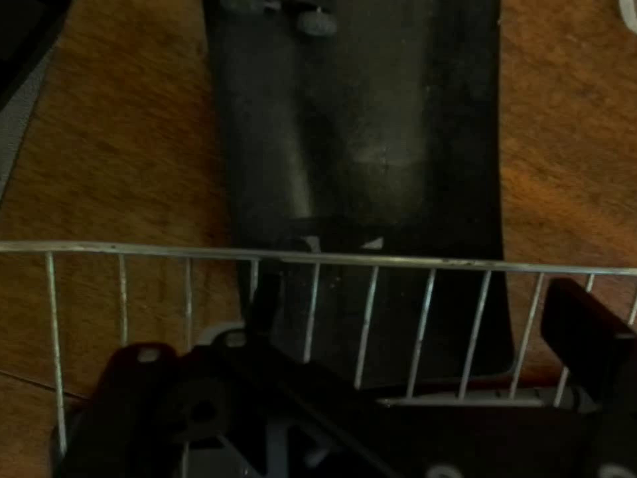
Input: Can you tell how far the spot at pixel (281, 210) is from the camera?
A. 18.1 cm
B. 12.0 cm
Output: A
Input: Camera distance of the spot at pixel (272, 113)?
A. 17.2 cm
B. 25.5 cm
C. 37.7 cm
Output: A
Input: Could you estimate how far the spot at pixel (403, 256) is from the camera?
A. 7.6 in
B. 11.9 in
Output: A
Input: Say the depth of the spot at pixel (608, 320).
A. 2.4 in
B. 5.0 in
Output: B
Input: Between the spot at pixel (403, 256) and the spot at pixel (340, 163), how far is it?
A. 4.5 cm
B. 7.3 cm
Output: A
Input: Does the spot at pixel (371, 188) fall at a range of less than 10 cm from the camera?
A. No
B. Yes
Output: A
